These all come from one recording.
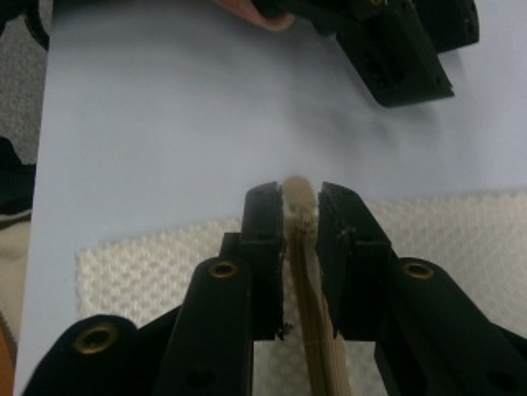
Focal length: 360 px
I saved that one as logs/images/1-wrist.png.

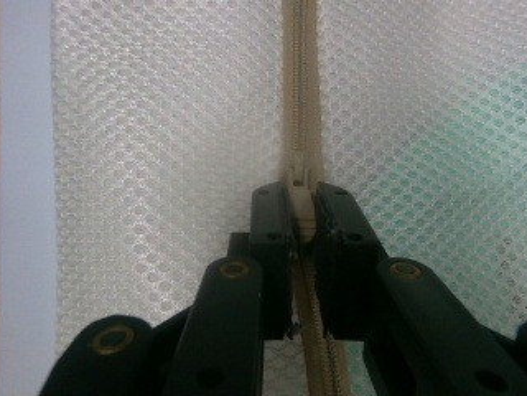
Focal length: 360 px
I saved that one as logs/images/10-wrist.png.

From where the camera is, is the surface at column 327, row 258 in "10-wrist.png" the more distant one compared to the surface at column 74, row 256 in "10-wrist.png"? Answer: No.
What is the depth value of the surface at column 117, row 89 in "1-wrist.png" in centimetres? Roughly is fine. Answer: 15
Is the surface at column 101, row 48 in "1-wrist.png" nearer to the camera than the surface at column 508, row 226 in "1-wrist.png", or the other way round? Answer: surface at column 508, row 226 in "1-wrist.png"
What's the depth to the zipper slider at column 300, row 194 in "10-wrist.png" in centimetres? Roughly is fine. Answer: 10
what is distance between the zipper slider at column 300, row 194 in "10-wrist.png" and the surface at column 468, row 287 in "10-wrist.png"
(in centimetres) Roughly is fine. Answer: 7
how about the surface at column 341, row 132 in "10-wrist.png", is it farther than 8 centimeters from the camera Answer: Yes.
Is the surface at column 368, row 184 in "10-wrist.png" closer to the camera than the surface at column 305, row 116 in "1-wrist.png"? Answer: Yes.
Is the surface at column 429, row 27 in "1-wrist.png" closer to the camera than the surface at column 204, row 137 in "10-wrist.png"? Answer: No.
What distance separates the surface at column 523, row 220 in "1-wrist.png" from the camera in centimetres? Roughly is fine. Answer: 13
